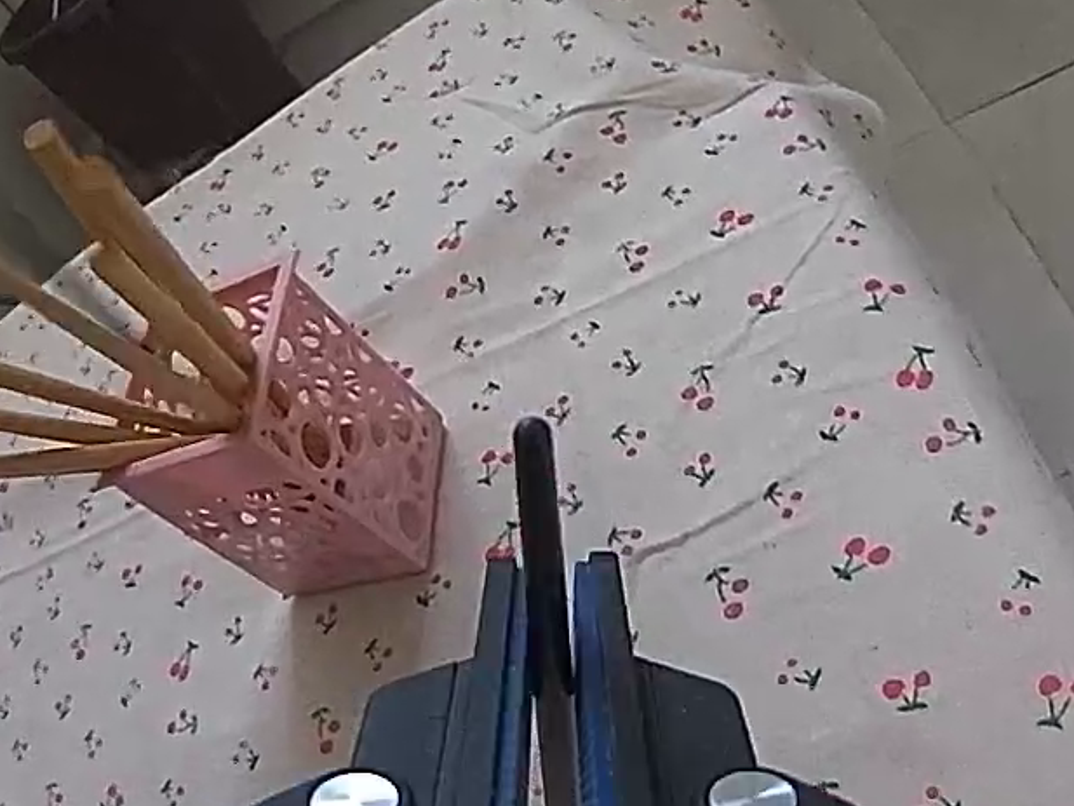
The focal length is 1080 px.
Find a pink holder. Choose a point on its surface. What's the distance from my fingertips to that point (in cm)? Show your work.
Where the fingertips would meet: pixel (561, 626), depth ~ 12.9 cm
Pink holder: pixel (314, 497), depth ~ 34.2 cm
Forward = object depth - fingertip depth = 34.2 - 12.9 = 21.3 cm
Right of the fingertips ~ -7.9 cm
Down from the fingertips ~ 1.8 cm
Total distance = sqrt(forward**2 + right**2 + down**2) = sqrt(21.3**2 + (-7.9)**2 + 1.8**2) = 22.8 cm
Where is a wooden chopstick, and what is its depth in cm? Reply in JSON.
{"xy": [199, 409], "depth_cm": 31.3}
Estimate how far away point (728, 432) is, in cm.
35.3
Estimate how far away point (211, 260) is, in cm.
56.9
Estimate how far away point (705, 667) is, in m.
0.31
